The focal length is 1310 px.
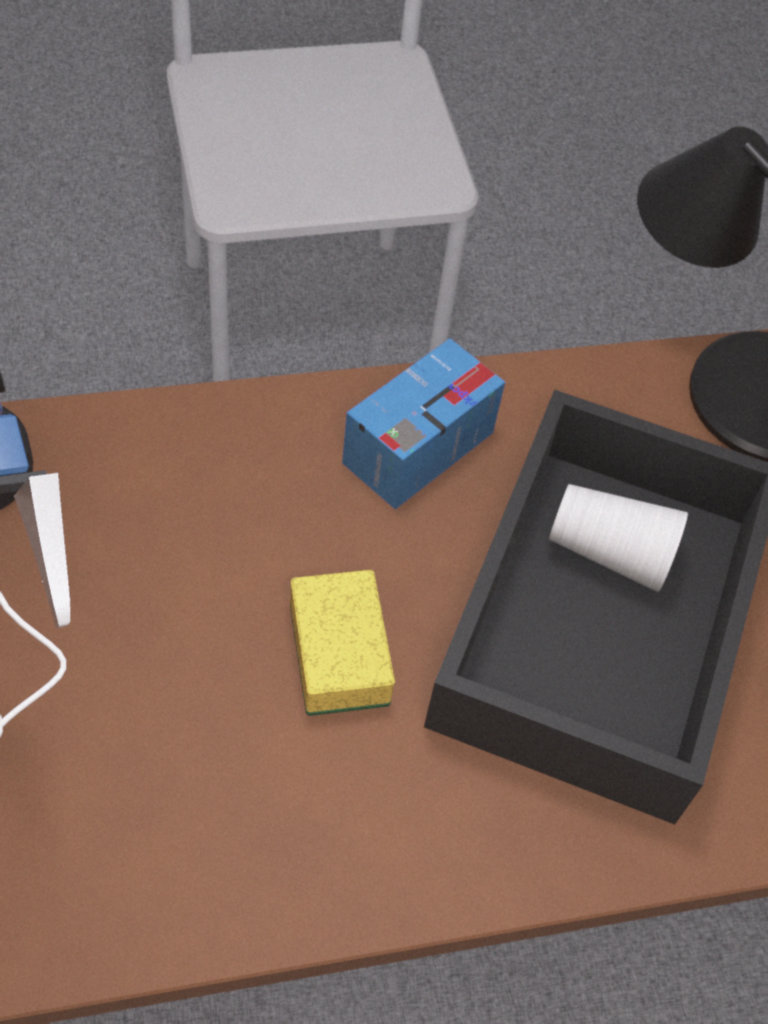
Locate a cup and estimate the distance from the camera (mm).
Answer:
[620,533], 1044 mm

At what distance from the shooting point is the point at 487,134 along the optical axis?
280.8 centimetres

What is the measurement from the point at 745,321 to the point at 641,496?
1.538 m

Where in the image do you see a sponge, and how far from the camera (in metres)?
(341, 643), 0.993 metres

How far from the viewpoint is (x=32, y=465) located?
110.2cm

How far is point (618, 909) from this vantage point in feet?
3.067

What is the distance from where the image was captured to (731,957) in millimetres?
1850

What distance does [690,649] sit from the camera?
105.7 cm

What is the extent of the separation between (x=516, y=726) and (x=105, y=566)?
358 millimetres

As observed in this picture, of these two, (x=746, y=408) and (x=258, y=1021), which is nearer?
(x=746, y=408)

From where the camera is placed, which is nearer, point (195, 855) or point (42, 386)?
point (195, 855)

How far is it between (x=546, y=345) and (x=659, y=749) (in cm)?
155.8

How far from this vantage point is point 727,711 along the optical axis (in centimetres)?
103.2

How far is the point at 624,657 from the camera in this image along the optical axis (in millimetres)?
1048

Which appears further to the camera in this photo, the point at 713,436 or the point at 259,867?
the point at 713,436

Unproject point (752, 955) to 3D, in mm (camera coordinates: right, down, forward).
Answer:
(521, 627, 1854)

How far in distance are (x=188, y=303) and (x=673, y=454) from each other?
1538 mm

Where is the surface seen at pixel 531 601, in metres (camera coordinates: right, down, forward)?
(0.120, 0.073, 1.071)

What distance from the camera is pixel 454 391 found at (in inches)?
43.31
